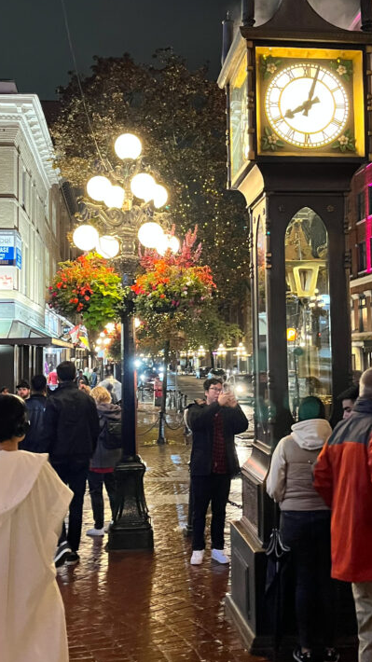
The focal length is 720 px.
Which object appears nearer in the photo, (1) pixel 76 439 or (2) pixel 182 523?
(1) pixel 76 439

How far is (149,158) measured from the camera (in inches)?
864

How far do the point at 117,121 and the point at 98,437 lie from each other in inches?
617

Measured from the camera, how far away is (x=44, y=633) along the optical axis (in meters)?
3.34

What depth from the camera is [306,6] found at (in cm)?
536

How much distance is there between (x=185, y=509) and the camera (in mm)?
10336

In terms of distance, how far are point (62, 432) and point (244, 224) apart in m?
16.3

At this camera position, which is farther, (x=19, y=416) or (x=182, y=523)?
(x=182, y=523)

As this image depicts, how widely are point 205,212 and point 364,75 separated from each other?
688 inches

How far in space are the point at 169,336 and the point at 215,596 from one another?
16675mm

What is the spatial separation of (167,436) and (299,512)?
1629cm

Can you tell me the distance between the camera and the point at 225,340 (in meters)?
27.5

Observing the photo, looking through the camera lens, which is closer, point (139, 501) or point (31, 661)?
point (31, 661)

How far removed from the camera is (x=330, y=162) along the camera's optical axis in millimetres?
5371

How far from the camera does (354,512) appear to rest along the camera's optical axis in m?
3.85

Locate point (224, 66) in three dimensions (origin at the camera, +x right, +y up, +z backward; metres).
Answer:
(0.34, 2.39, -6.35)

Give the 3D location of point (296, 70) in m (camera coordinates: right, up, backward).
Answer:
(0.84, 2.00, -5.38)

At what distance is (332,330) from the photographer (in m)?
5.38

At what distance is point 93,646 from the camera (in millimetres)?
5292

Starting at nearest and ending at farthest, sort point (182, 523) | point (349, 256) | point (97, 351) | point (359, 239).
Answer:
point (349, 256) < point (182, 523) < point (359, 239) < point (97, 351)

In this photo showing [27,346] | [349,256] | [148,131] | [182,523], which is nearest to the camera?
[349,256]

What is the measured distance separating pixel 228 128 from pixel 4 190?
1964 cm

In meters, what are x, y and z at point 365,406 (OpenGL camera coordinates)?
(0.99, -0.42, -3.96)
